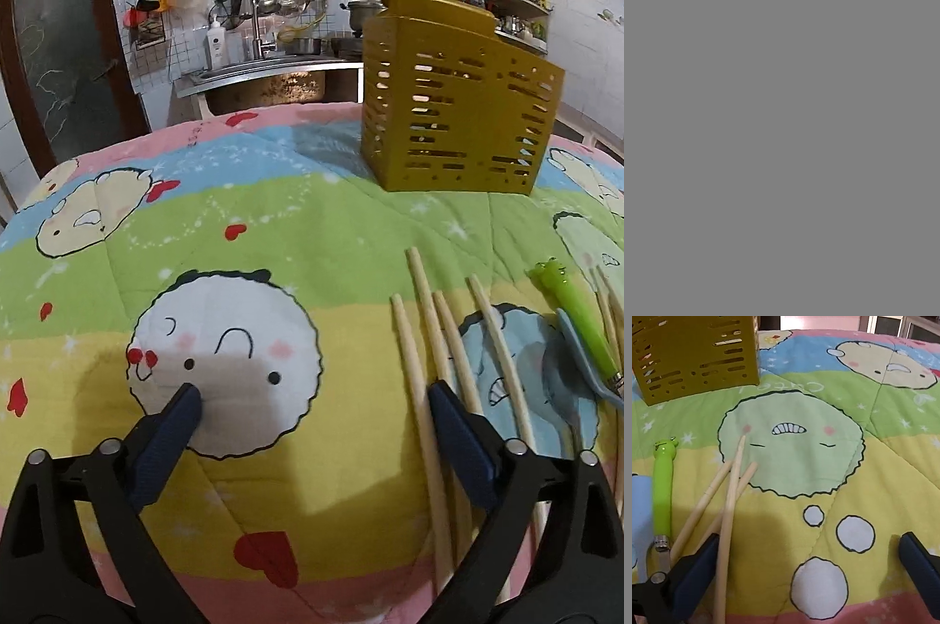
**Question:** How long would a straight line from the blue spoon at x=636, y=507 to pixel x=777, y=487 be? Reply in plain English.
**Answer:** My estimate is 10.8 cm.

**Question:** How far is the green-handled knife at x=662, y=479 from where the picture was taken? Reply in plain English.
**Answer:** Approximately 13.0 cm.

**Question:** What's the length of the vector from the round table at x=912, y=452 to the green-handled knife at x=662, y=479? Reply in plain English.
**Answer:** I get 18.5 cm.

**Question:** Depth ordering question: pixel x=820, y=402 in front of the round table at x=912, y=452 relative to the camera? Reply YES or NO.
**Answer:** NO

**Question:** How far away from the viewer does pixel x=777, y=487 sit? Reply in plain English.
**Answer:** Looks like 13.3 cm.

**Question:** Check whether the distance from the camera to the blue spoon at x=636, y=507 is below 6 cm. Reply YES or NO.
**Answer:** NO

